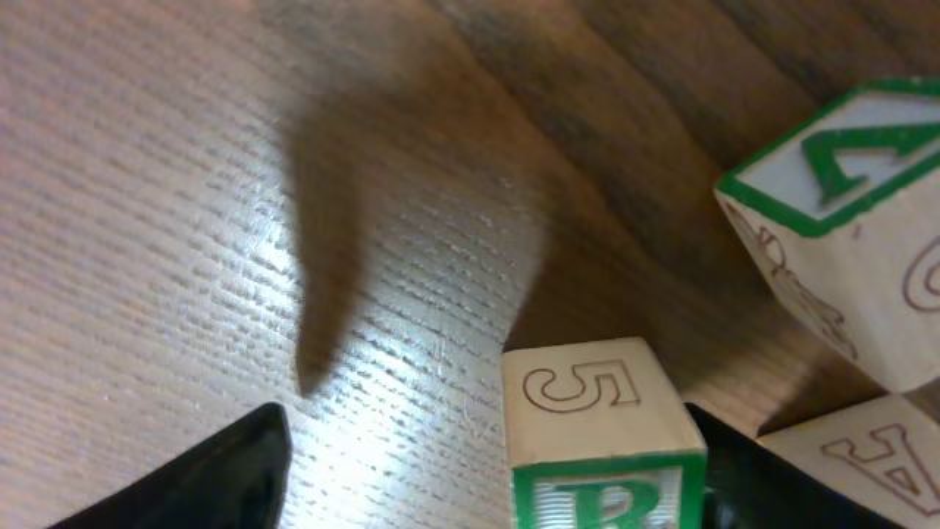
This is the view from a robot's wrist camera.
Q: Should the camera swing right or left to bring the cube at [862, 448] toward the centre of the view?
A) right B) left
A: A) right
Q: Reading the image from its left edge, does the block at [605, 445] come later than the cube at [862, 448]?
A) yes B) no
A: B) no
